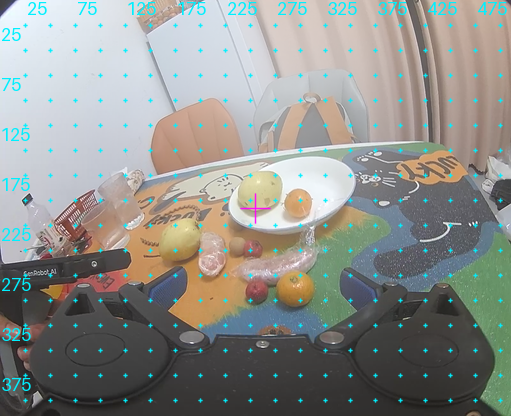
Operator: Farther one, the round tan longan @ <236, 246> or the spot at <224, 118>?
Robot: spot at <224, 118>
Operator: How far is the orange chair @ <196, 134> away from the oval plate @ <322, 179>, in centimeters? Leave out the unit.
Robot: 96.2
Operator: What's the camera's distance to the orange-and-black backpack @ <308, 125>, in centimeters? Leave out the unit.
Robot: 78.4
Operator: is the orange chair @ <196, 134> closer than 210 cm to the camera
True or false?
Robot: true
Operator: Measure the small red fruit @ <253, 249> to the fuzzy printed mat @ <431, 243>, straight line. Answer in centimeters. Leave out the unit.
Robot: 23.7
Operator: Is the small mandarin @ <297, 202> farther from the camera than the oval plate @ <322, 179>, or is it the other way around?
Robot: oval plate
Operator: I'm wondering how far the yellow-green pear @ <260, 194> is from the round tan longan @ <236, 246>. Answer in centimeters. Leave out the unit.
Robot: 9.0
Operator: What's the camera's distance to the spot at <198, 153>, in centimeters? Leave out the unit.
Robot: 121.6
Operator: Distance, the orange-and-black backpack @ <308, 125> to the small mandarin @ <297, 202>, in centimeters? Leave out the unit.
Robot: 54.0
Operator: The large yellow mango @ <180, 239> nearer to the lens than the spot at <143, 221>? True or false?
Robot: true
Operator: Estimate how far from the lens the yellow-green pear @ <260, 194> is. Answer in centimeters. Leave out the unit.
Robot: 37.1
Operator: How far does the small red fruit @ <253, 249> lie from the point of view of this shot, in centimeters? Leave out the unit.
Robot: 31.6
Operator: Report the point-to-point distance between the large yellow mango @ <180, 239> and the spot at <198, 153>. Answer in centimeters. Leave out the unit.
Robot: 97.3
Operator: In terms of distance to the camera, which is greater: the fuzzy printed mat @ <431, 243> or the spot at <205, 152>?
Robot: spot at <205, 152>
